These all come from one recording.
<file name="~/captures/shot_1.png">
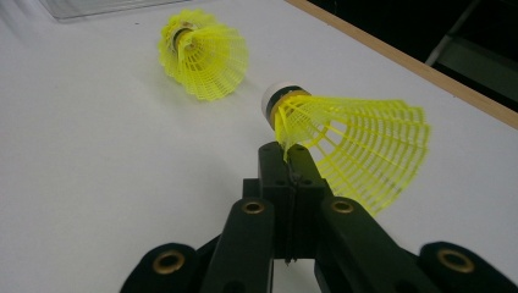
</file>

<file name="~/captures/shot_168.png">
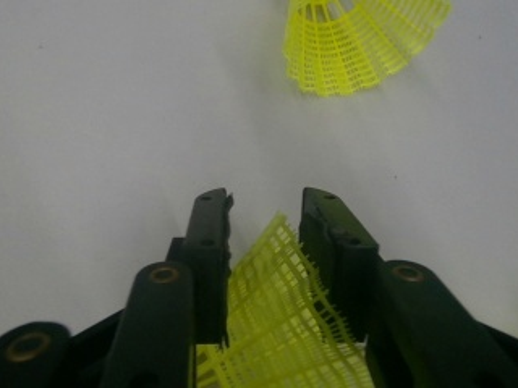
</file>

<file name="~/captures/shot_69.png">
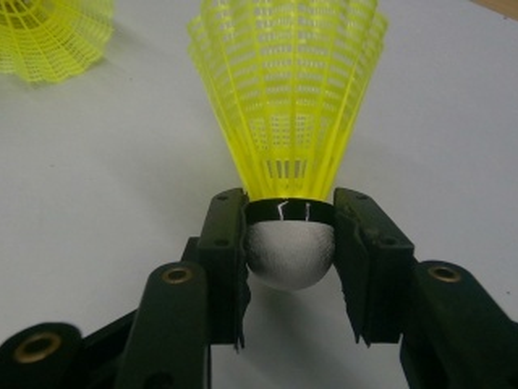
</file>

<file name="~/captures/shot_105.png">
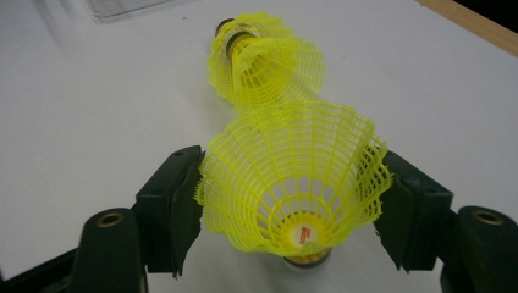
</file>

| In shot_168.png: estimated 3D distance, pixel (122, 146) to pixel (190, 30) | 0.063 meters |
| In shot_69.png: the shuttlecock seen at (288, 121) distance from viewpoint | 0.087 meters |
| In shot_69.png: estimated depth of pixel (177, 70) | 0.186 meters |
